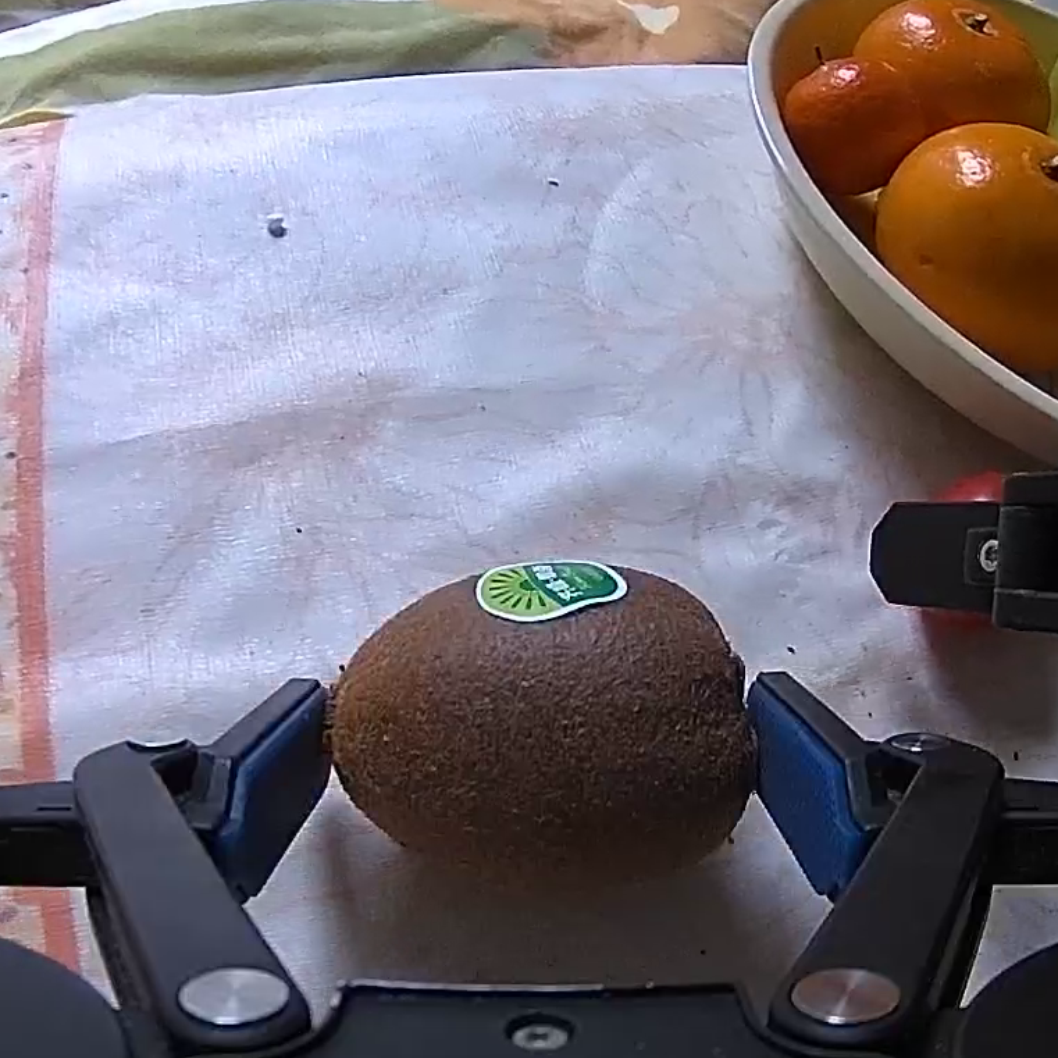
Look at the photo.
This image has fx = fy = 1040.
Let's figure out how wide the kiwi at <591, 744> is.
Approximately 34 millimeters
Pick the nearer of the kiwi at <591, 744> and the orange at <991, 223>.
The kiwi
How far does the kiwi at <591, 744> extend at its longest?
Approximately 56 millimeters
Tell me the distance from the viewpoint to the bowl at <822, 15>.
Approximately 275 millimeters
